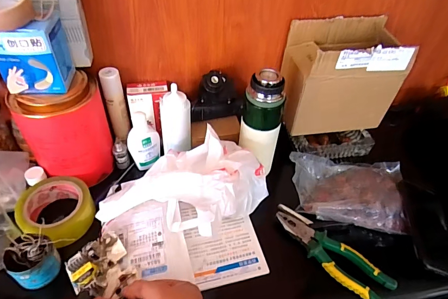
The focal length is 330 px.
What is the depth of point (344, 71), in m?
0.56
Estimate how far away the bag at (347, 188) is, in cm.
56.6
